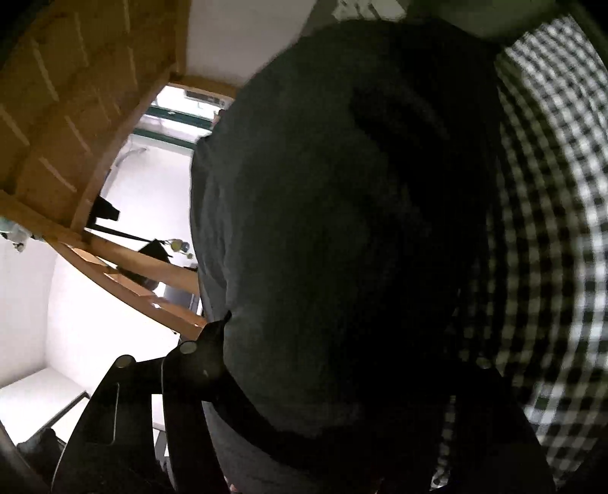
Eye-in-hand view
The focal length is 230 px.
Question: For the spot at 186,322 and the spot at 159,271, whose distance to the camera is larger?
Answer: the spot at 159,271

Question: Looking at this photo, what's the depth of the spot at 131,258? [centimetres]
Answer: 82.7 centimeters

Question: Can you measure the spot at 186,322 to the spot at 131,258? [centimetres]
Answer: 49.5 centimeters

